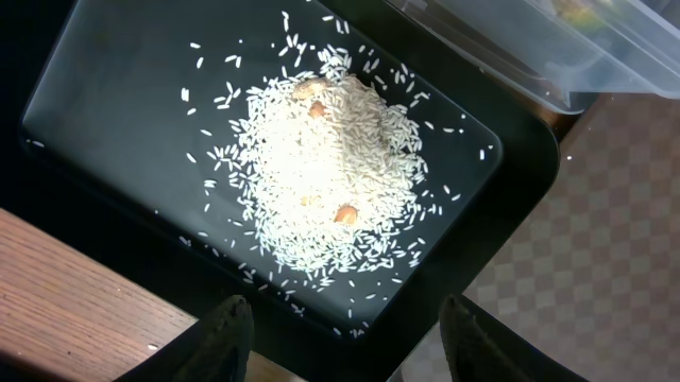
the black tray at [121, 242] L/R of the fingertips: left
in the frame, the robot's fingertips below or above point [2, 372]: above
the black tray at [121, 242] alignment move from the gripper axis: left 12.6 cm and down 4.1 cm
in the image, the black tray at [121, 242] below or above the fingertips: above
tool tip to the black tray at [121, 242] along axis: 9.3 cm
